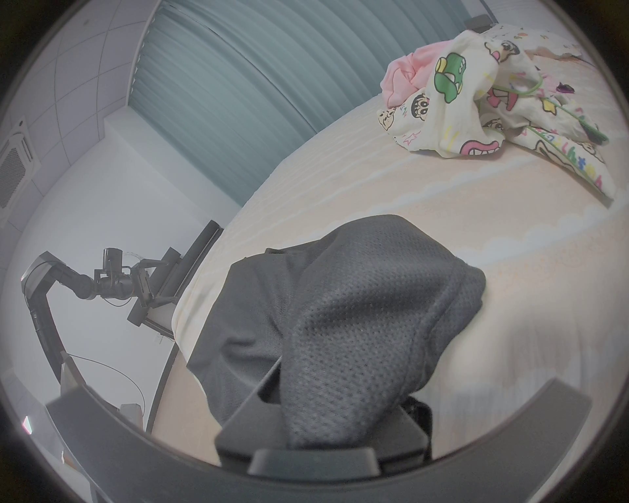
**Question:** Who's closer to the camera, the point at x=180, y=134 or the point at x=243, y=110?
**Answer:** the point at x=243, y=110

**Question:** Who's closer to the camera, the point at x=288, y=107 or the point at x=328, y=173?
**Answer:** the point at x=328, y=173

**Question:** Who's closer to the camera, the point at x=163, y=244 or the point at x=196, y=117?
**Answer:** the point at x=196, y=117

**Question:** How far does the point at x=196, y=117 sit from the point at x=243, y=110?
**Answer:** 0.67 metres

